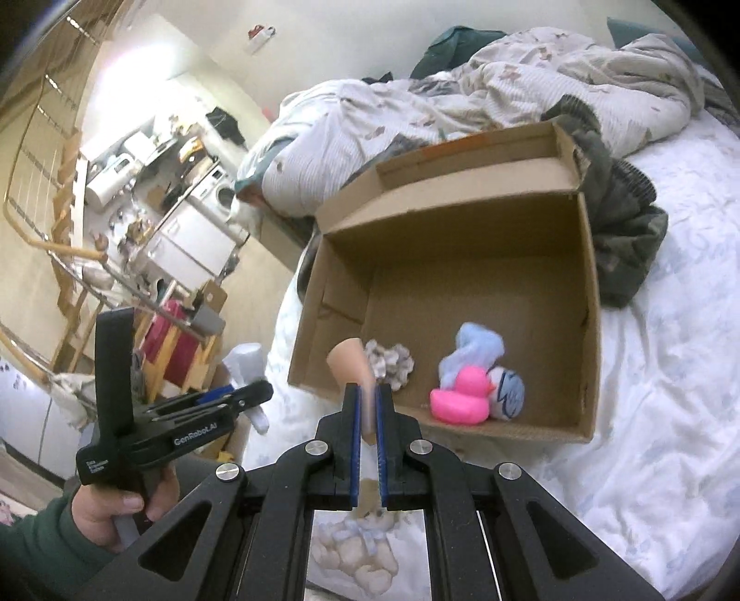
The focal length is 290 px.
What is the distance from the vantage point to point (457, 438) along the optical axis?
24.4 centimetres

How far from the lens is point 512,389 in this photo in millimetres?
205

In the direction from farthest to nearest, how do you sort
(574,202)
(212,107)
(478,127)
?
(212,107), (478,127), (574,202)

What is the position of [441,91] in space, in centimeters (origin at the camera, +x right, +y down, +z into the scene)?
(26.2, -81.0, 73.7)

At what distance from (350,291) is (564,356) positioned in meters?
0.26

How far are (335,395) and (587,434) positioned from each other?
21.1cm

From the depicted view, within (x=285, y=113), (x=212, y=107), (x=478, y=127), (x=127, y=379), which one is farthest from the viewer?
(x=212, y=107)

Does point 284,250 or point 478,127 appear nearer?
point 478,127

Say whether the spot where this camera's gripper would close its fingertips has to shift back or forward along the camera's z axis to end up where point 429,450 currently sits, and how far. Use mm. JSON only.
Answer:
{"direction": "back", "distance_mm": 54}

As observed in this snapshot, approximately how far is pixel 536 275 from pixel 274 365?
414 millimetres

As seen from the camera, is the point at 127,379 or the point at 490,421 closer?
the point at 127,379

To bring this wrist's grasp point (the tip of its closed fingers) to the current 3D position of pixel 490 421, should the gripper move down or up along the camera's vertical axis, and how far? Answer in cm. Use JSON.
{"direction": "down", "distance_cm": 4.7}

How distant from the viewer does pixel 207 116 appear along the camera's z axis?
2219 millimetres

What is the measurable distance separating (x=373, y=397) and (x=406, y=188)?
333 millimetres

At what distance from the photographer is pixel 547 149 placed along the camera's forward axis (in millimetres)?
259

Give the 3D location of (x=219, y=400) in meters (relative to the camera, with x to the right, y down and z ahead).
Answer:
(-0.108, 0.058, 0.181)

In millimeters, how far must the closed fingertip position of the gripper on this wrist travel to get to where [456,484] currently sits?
72

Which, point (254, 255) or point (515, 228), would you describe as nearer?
point (515, 228)

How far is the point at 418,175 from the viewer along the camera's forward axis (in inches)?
15.15

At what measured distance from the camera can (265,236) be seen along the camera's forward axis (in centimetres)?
101.0

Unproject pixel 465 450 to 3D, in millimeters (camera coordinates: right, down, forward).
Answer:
(91, 121, 235)

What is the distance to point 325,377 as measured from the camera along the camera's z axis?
0.33 metres

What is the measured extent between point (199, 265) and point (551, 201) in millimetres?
2767

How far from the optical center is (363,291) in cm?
38.1

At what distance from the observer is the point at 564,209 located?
0.585 feet

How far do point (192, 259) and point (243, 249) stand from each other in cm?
54.6

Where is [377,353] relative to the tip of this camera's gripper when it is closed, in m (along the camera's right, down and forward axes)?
(0.010, 0.000, 0.190)
